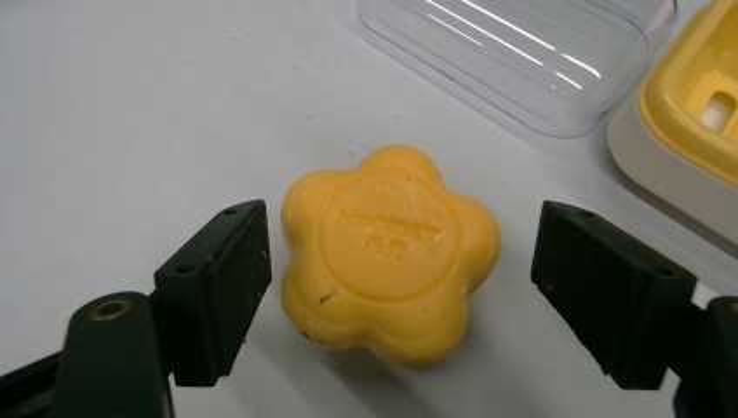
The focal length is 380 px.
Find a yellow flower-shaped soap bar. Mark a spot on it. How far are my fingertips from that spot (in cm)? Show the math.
Where the fingertips would meet: at (398, 230), depth ≈ 11.2 cm
Yellow flower-shaped soap bar: at (392, 239), depth ≈ 10.0 cm
Ahead = object depth − fingertip depth = 10.0 − 11.2 = -1.2 cm
Right of the fingertips ≈ -0.2 cm
Down from the fingertips ≈ 0.2 cm
Distance = √(ahead² + right² + down²) = √((-1.2)² + (-0.2)² + 0.2²) = 1.2 cm
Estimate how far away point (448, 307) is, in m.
0.094
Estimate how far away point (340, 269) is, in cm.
9.7
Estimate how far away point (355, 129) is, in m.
0.159
